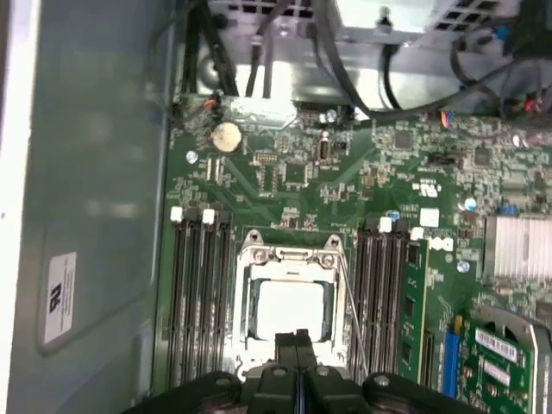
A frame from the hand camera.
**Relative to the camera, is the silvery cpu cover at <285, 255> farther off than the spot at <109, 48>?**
yes

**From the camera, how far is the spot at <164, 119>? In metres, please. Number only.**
0.229

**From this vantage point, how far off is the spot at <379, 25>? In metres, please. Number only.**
0.159

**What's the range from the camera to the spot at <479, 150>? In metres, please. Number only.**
0.241

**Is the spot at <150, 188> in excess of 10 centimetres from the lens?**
yes

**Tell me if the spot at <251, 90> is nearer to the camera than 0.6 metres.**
yes

